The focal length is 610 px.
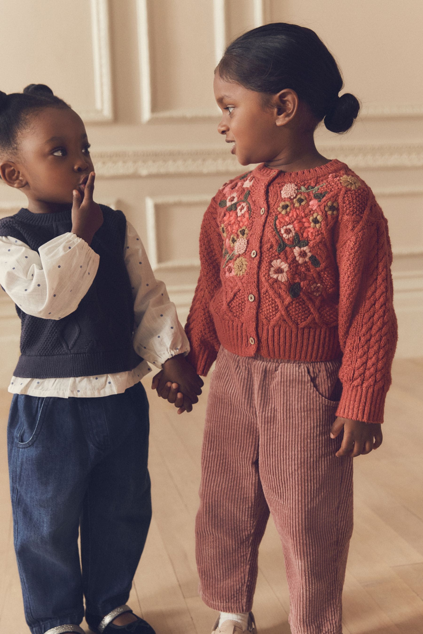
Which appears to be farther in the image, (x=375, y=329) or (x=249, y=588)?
(x=249, y=588)

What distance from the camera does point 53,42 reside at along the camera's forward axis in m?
2.40

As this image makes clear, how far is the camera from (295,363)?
2.97 feet

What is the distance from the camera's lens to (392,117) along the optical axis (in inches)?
106

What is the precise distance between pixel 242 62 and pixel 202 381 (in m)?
0.52

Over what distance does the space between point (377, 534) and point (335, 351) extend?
666 millimetres

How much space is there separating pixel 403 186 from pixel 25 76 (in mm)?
1675

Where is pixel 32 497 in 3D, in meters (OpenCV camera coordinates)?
(-0.27, 0.28, 0.94)

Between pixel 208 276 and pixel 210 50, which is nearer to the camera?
pixel 208 276

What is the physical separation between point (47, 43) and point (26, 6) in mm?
151

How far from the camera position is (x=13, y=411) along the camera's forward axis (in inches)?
37.6

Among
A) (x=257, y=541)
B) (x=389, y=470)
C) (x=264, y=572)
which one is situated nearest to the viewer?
(x=257, y=541)

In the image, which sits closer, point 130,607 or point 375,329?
point 375,329

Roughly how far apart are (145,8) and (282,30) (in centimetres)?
176

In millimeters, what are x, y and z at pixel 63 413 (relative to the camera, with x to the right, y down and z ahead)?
(-222, 145, 920)

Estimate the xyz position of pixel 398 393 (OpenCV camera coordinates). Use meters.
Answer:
(0.70, 0.29, 2.30)

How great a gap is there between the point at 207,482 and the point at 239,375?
20 centimetres

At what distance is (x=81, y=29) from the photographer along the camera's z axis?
2.41 metres

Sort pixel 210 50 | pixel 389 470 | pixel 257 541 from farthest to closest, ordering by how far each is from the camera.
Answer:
pixel 210 50, pixel 389 470, pixel 257 541

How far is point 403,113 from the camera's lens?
268 cm

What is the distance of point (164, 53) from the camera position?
247 centimetres

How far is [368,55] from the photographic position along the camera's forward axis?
2.63 metres

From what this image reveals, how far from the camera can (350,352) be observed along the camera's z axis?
0.86 meters
